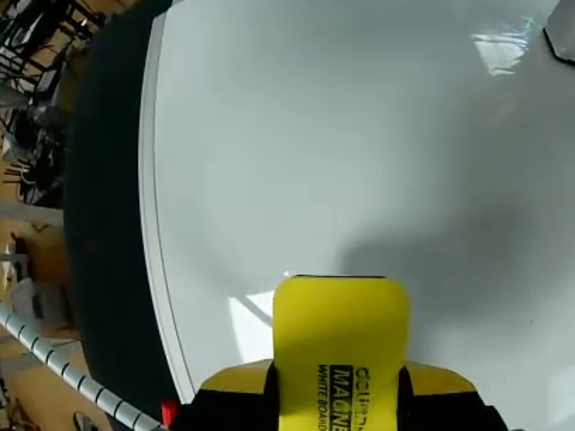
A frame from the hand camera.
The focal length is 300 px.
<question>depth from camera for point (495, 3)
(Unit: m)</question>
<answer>~0.163 m.</answer>
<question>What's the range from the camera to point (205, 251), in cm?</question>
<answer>~19.6 cm.</answer>
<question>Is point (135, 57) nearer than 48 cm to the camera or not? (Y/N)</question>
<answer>Y.</answer>
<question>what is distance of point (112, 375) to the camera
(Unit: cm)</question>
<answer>~21.4 cm.</answer>
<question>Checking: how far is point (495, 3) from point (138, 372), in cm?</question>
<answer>~44.4 cm.</answer>
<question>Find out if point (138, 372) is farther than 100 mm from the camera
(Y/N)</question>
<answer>Y.</answer>
